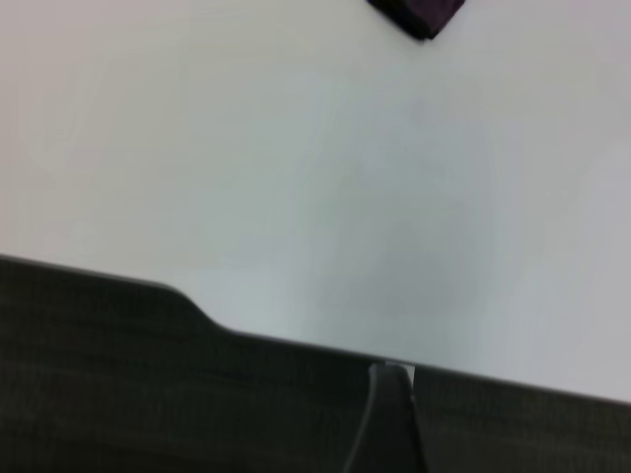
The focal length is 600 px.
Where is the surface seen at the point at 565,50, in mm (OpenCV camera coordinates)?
(227, -170, 538)

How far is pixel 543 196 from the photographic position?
502 millimetres

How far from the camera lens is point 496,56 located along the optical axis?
53.2cm

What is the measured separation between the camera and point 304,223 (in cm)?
48.4

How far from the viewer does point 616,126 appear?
52.2cm

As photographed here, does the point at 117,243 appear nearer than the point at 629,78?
Yes

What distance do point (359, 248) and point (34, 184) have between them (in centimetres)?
26.3

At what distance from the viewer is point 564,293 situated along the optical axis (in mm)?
482

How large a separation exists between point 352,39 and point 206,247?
0.733 feet

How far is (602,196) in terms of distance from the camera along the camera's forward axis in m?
0.505

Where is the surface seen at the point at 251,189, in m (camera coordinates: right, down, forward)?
(-0.047, -0.042, 0.488)

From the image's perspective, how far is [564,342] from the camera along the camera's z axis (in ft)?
1.547

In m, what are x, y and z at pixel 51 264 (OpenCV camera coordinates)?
(-0.199, 0.018, 0.466)

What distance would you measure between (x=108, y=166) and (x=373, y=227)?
0.718 ft

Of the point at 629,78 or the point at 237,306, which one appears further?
the point at 629,78

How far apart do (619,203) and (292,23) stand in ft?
1.041

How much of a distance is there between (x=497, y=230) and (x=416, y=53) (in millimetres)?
170

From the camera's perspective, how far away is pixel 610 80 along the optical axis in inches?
20.99

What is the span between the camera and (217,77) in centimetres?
51.1

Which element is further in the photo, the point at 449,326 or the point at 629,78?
the point at 629,78

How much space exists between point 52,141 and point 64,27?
0.342 feet
